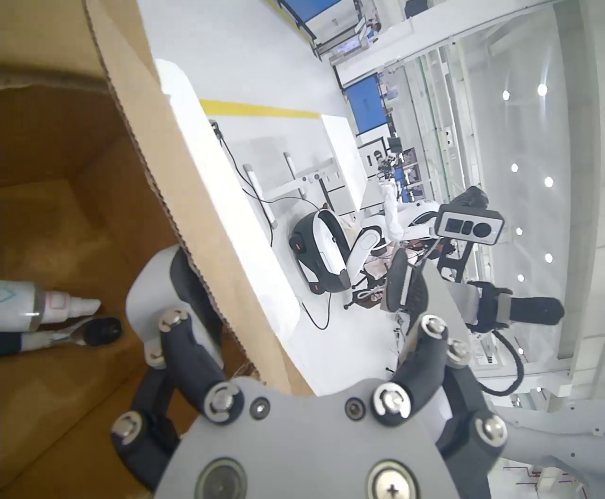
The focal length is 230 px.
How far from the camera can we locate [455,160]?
22.925 ft

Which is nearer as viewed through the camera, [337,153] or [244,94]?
[337,153]

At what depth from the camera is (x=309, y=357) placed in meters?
1.81

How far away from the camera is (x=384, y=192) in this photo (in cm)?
162.4

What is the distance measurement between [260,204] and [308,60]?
3961 millimetres

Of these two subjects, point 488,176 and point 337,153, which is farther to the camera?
point 488,176

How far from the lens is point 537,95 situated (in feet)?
16.04

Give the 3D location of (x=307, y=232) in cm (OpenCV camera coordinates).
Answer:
(-0.2, -13.7, 179.9)

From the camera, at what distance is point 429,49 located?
5.42m

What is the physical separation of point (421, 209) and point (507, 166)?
282.99 inches

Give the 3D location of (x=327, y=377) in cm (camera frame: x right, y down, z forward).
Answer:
(17.0, 113.7, 198.2)

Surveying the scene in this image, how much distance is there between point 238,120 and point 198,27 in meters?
0.69

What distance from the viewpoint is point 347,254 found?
209.8 cm

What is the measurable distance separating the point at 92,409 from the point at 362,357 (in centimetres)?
297.3

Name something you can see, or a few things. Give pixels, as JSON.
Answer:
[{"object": "white tube", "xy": [28, 308]}]

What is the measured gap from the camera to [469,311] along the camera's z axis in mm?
213

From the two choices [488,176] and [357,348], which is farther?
[488,176]

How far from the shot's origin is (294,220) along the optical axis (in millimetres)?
2056
